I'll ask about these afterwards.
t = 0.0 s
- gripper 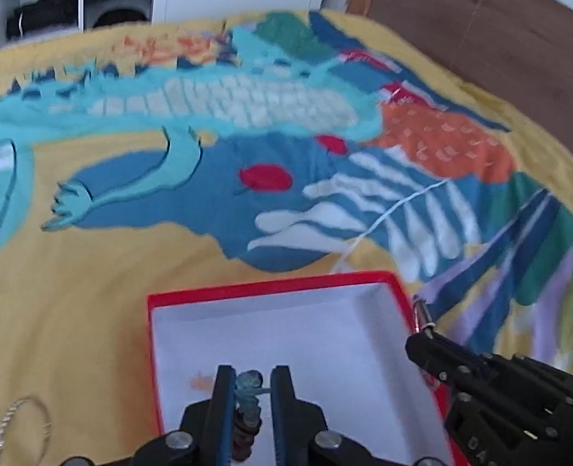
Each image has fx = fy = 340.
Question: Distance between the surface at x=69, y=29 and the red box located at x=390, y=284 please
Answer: The distance is about 147.0 centimeters.

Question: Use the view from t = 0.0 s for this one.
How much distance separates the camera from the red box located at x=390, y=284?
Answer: It's 28.3 centimeters away.

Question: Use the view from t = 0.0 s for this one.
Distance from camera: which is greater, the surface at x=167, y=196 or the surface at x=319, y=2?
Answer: Looks like the surface at x=319, y=2.

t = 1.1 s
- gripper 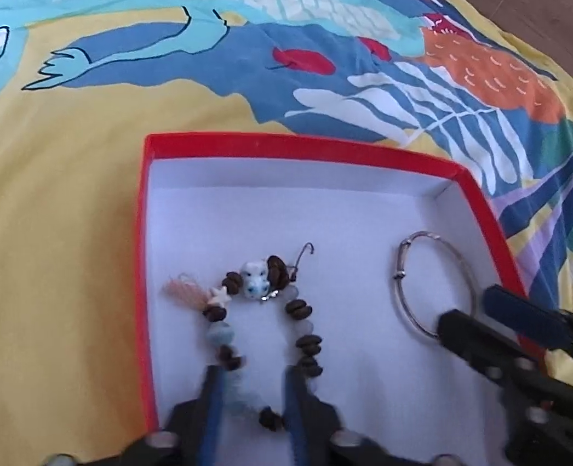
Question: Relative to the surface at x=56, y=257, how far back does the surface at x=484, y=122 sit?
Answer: Roughly 22.1 centimeters.

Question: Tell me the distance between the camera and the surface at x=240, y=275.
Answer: The camera is 15.1 centimeters from the surface at x=240, y=275.

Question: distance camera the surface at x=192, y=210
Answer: 16.6 centimeters, roughly.

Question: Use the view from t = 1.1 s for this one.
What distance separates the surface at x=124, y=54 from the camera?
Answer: Its depth is about 23.4 centimeters.

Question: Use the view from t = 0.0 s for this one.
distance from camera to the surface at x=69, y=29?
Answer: About 97.0 centimeters from the camera.

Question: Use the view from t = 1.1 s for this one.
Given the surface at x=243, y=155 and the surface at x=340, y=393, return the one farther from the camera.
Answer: The farther one is the surface at x=243, y=155.

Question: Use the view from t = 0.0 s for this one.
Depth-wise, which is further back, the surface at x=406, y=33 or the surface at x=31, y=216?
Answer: The surface at x=406, y=33, it's more distant.

